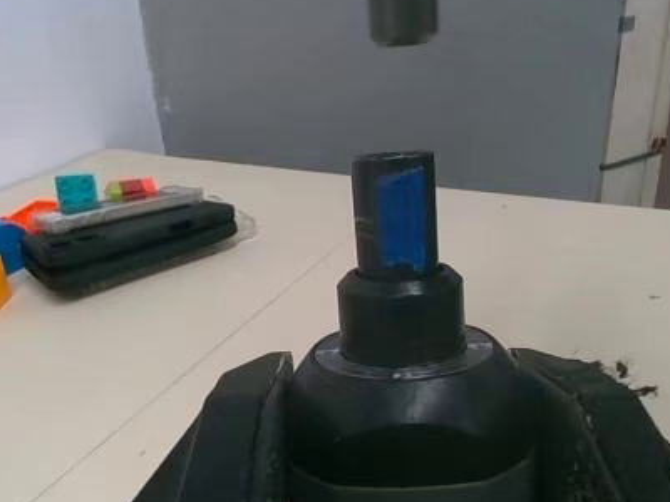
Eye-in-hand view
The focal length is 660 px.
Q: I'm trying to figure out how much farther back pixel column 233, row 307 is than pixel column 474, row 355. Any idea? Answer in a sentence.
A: Pixel column 233, row 307 is more remote from the camera than pixel column 474, row 355 by 36.3 centimetres.
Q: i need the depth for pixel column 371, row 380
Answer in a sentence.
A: Measured from the camera, pixel column 371, row 380 is 7.8 centimetres away.
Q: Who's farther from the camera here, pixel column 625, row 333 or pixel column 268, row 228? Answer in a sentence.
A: In this photo, of pixel column 625, row 333 and pixel column 268, row 228, the more distant one is pixel column 268, row 228.
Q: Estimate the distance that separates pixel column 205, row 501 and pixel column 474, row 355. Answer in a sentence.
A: Going straight from pixel column 205, row 501 to pixel column 474, row 355 covers 3.7 centimetres.
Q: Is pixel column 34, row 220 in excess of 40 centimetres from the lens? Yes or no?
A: Yes.
